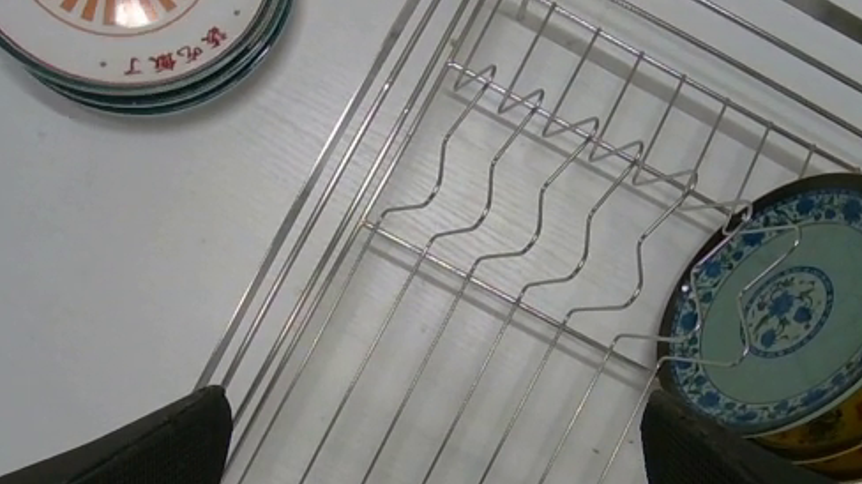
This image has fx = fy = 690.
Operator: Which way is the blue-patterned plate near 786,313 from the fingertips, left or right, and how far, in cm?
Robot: 17.3 right
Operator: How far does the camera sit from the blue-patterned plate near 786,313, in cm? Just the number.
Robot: 35.7
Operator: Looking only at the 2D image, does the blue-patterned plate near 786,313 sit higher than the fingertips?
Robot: yes
